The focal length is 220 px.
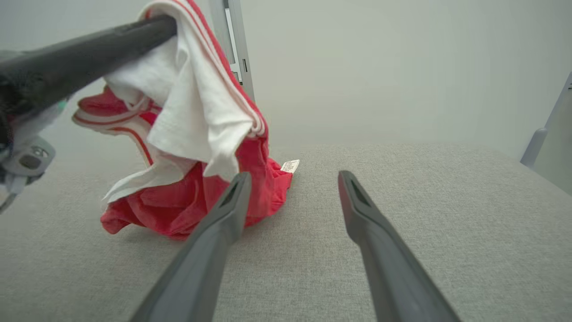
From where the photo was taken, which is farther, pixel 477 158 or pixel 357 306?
pixel 477 158

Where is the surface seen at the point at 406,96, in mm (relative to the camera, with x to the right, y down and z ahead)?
(370, -193, 671)

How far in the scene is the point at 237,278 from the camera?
7.99 inches

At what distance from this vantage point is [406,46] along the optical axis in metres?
0.602

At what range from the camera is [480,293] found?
0.174 metres

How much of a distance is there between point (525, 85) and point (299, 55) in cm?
67.8

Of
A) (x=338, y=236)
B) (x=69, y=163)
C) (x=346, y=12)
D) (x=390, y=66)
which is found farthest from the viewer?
(x=390, y=66)

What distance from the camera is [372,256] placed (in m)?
0.069

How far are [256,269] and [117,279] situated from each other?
13.8 centimetres

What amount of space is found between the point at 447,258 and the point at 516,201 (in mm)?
152

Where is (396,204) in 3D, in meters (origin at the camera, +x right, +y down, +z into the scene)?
(0.135, 0.054, 0.268)

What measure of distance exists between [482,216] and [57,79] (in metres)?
0.370

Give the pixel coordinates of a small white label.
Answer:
(290, 166)

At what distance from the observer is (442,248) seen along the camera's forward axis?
212 millimetres

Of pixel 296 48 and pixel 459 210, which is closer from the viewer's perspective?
pixel 459 210

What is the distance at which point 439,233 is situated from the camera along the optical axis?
8.96 inches

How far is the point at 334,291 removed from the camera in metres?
0.186

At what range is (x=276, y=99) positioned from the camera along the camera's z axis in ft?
2.314
